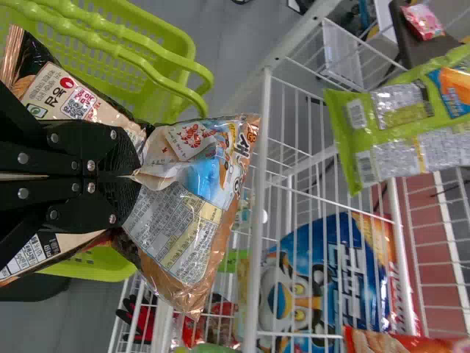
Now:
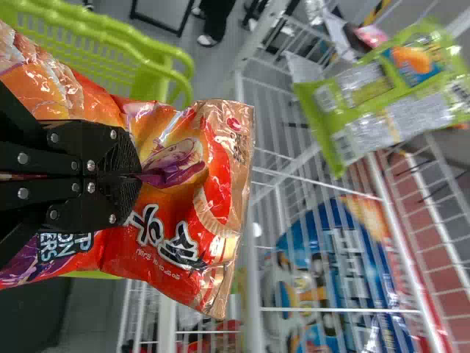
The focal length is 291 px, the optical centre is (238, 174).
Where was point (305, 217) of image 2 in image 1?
[313, 224]
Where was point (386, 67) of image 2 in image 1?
[430, 91]
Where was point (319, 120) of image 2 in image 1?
[344, 133]
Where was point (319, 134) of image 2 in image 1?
[342, 147]
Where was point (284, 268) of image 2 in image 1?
[284, 271]
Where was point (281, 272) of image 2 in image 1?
[281, 274]
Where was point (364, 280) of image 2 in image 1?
[360, 301]
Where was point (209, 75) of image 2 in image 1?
[237, 36]
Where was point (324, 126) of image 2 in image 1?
[349, 141]
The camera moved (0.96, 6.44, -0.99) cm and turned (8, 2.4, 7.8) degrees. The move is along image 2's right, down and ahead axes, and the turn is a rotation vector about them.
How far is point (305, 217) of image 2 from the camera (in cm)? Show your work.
Match in image 1: (313, 224)
Lens distortion: small
Without the rotation = (313, 224) rotated by (-8, -2.4, -7.8) degrees = (311, 256)
Disparity in y = 256 - 217 = 39 px
Pixels from centre = 256 - 174 = 82 px
Depth = (focal length · move down - pixels from centre · move ahead) / disparity = (291 · 6.44 - 82 · (-0.99)) / 39 = (1874.04 - (-81.18)) / 39 = 1955.22 / 39 = 50.1 cm
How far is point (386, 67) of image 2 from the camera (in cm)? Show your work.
Match in image 1: (430, 91)
Lens distortion: small
Without the rotation = (430, 91) rotated by (-8, -2.4, -7.8) degrees = (397, 112)
Disparity in y = 112 - 67 = 45 px
Pixels from centre = 112 - 174 = -62 px
Depth = (focal length · move down - pixels from centre · move ahead) / disparity = (291 · 6.44 - (-62) · (-0.99)) / 45 = (1874.04 - 61.38) / 45 = 1812.66 / 45 = 40.3 cm
